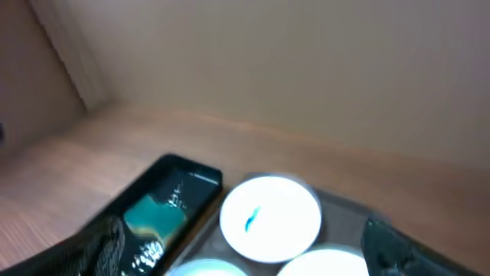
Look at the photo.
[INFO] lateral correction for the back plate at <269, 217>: Right.
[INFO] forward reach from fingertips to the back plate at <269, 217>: 29.7 centimetres.
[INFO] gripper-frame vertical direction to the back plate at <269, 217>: Down.
